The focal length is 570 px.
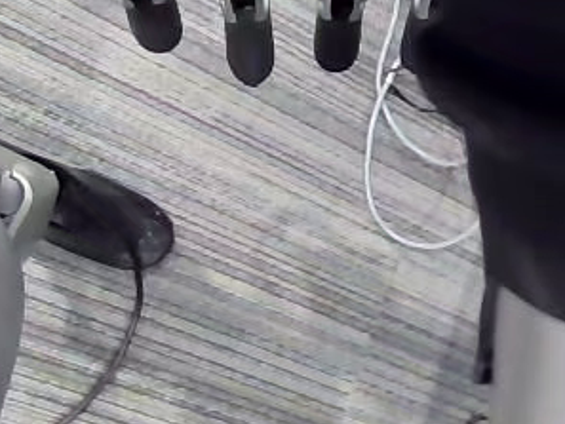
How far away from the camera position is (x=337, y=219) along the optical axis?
58.1 centimetres

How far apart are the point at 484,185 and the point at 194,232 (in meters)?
0.478

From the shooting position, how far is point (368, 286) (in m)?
0.590

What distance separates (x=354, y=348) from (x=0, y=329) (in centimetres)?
46.7

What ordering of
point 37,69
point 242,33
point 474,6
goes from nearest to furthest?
point 474,6, point 242,33, point 37,69

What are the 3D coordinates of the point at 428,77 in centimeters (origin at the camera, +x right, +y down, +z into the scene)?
(1.6, -1.5, 6.0)

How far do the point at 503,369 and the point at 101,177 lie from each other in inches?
18.54

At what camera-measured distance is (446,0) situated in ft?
0.172

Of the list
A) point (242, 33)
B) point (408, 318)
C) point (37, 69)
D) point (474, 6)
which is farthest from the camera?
point (408, 318)

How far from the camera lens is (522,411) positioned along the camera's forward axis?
6.6 cm

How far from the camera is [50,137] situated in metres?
0.492

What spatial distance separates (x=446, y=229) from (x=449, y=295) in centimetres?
7.2

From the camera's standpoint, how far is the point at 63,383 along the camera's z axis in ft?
1.611

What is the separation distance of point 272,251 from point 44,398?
22.2 centimetres

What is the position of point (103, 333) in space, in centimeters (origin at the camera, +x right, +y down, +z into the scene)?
(-14.9, 10.0, 50.1)

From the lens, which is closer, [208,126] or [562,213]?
[562,213]

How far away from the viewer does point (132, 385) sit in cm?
50.8

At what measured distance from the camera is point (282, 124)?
564 millimetres

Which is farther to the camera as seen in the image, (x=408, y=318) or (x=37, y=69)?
(x=408, y=318)

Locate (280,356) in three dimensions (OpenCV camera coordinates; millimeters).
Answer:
(-1, 134, 554)

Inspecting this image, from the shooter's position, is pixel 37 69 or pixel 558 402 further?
pixel 37 69

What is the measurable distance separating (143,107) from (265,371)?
26.7 cm

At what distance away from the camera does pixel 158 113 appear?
0.523 m
